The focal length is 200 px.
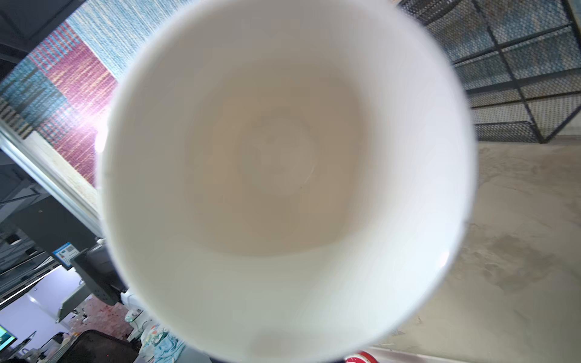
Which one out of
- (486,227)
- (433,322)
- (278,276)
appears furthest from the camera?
(486,227)

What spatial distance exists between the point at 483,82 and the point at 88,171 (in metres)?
1.095

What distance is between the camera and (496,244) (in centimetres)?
33.4

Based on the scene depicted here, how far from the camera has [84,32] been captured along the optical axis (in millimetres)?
570

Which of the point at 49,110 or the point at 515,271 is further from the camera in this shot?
the point at 49,110

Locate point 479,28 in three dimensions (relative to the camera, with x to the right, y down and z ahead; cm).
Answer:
(38.4, -28.1, 40.8)

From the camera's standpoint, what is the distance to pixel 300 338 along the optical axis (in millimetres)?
62

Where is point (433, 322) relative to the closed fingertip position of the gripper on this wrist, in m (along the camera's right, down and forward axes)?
(0.226, 0.156, 0.218)

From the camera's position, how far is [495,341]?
0.256m

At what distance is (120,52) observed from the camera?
59.0 cm

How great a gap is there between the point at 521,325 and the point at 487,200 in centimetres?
22.6

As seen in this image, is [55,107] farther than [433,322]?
Yes

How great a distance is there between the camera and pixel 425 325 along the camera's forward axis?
31.6cm

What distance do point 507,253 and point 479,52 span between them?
0.386 meters

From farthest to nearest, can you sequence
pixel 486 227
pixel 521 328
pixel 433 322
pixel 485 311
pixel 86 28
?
pixel 86 28 → pixel 486 227 → pixel 433 322 → pixel 485 311 → pixel 521 328

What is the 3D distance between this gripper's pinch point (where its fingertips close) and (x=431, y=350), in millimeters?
335

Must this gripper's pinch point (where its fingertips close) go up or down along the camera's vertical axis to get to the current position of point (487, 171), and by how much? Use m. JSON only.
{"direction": "up", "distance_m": 0.065}

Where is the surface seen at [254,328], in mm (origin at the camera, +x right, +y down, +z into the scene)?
(-10, 43, 63)

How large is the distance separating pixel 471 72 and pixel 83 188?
3.653ft

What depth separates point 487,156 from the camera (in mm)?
484

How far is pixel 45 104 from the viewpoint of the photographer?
1.931 ft

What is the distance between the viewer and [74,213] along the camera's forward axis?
0.628 metres

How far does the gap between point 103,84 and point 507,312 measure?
0.988 meters

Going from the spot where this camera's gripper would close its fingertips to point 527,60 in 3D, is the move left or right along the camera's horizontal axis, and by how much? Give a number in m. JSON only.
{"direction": "right", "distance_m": 0.447}

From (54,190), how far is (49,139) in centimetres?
14.4

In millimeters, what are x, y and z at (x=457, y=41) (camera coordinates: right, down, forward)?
(381, -286, 455)
